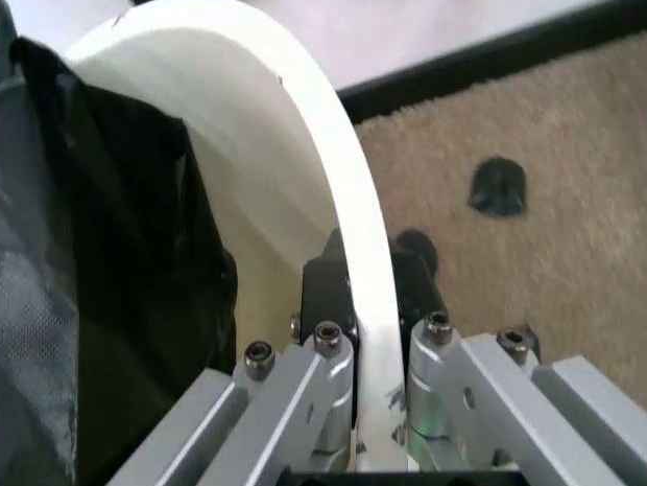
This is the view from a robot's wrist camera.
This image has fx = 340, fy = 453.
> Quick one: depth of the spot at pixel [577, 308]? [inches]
13.7 in
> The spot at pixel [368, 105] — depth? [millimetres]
459 mm
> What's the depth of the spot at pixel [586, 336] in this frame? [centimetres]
34.0 cm
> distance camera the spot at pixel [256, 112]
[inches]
6.0 in
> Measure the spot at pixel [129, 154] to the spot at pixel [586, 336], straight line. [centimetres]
41.4 cm
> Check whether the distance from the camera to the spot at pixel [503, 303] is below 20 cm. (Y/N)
N
